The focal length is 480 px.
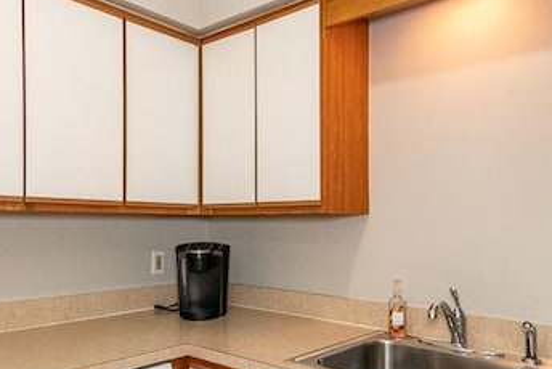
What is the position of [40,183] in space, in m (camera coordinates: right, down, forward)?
(-0.80, 0.00, 1.65)

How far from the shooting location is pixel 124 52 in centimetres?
193

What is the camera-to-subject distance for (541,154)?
4.90 ft

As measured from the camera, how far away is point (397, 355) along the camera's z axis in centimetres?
164

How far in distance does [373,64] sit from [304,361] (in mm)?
1173

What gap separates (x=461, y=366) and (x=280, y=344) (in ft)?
1.99

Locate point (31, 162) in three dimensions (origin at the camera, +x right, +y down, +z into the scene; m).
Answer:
(-0.82, -0.06, 1.63)

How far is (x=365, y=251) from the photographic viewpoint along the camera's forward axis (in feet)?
6.24

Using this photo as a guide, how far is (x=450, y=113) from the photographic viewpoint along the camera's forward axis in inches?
67.5

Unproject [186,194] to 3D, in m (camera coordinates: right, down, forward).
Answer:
(-0.39, 0.05, 2.11)

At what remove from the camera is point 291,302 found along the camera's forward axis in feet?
6.96

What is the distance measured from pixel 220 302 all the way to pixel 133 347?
544 mm

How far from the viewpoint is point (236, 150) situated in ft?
6.65

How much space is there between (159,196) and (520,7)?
1.46 metres

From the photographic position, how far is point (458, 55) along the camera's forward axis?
1.71 metres

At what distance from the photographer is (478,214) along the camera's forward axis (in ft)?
5.29

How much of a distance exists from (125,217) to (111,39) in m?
0.77

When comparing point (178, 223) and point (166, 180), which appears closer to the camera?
point (166, 180)

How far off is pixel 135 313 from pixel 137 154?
741mm

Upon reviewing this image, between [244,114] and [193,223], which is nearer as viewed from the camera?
[244,114]

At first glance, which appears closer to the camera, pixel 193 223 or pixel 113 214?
pixel 113 214
